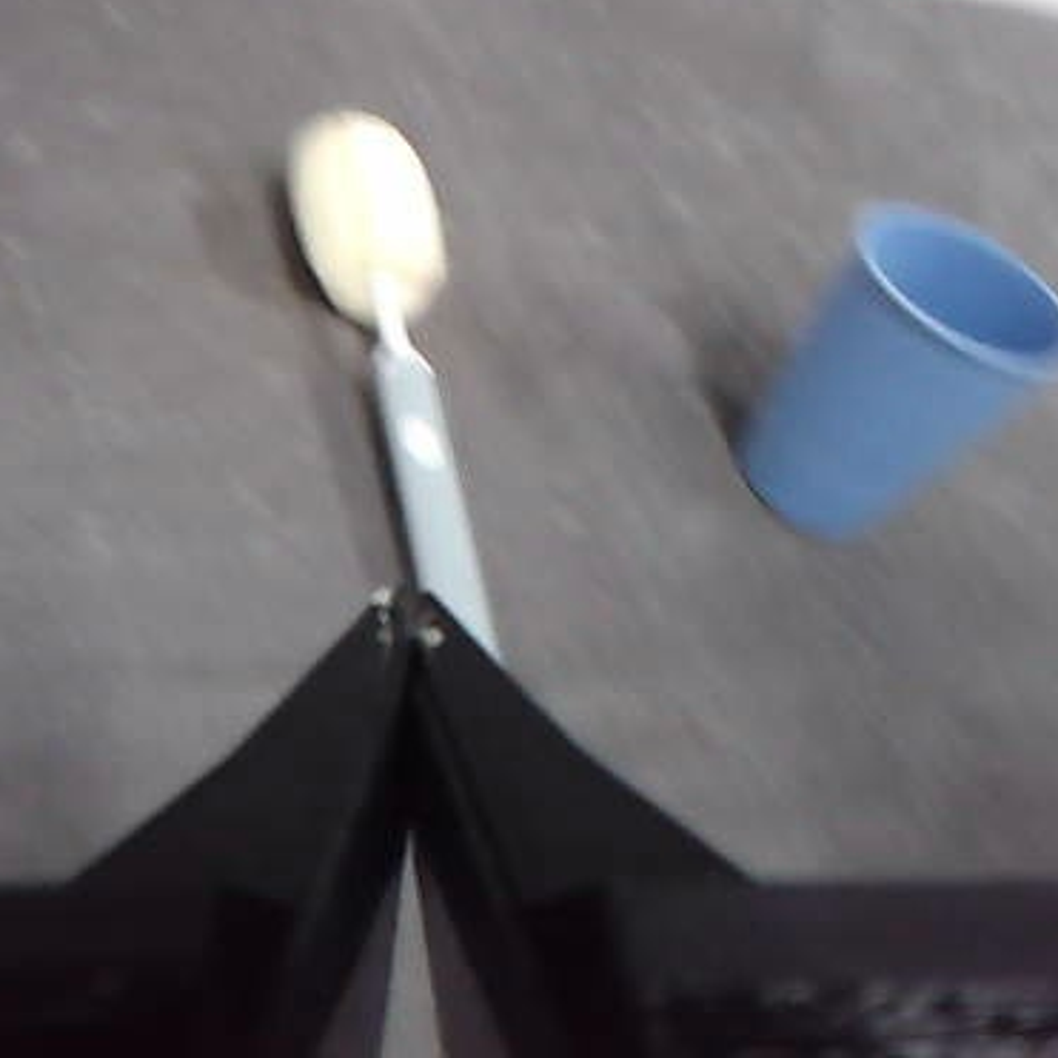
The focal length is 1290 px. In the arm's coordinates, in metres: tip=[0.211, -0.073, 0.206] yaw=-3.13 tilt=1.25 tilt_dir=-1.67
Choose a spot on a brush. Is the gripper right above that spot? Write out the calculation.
Brush: pixel (397, 360)
Spot straight below the gripper: below the picture
Gap right in the picture ~ 0.055 m
Gap up in the picture ~ 0.266 m
Picture right, in the arm's axes = (cos(yaw), sin(yaw)) = (cos(-3.13), sin(-3.13)) = (-1.000, -0.012)
Picture up, in the arm's axes = (-sin(yaw), cos(yaw)) = (0.012, -1.000)
Move = gap right * picture right + gap up * picture up = 0.055 * (-1.000, -0.012) + 0.266 * (0.012, -1.000) = (-0.052, -0.267) m
Target = tip + move = (0.211, -0.073) + (-0.052, -0.267) = (0.159, -0.340) m
Distance to move = sqrt((-0.052)**2 + (-0.267)**2) = 0.272 m
Lined up (within 0.02 m)? 0.272 >= 0.02, so no
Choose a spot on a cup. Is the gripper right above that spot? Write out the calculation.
Cup: pixel (899, 369)
Spot straight below the gripper: below the picture
Gap right in the picture ~ 0.211 m
Gap up in the picture ~ 0.249 m
Picture right, in the arm's axes = (cos(yaw), sin(yaw)) = (cos(-3.13), sin(-3.13)) = (-1.000, -0.012)
Picture up, in the arm's axes = (-sin(yaw), cos(yaw)) = (0.012, -1.000)
Move = gap right * picture right + gap up * picture up = 0.211 * (-1.000, -0.012) + 0.249 * (0.012, -1.000) = (-0.208, -0.252) m
Target = tip + move = (0.211, -0.073) + (-0.208, -0.252) = (0.003, -0.325) m
Distance to move = sqrt((-0.208)**2 + (-0.252)**2) = 0.327 m
Lined up (within 0.02 m)? 0.327 >= 0.02, so no
